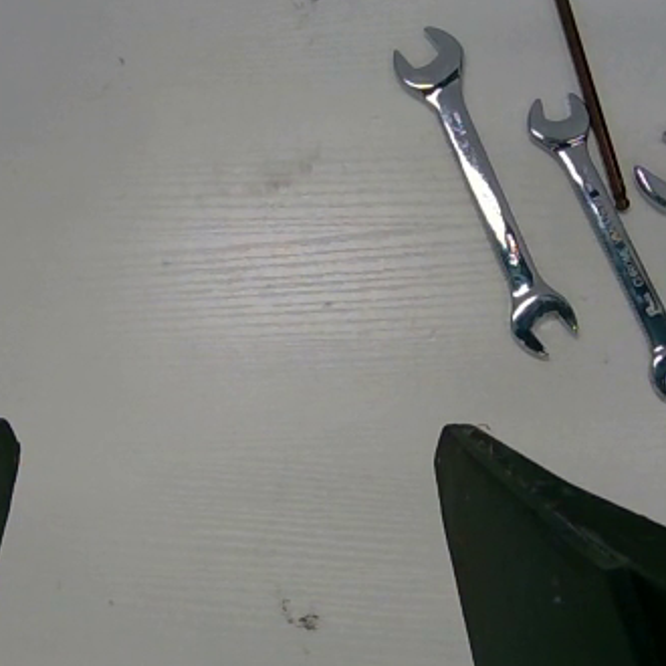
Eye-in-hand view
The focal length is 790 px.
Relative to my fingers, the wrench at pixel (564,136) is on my right.
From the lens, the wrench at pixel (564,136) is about 0.323 m away.
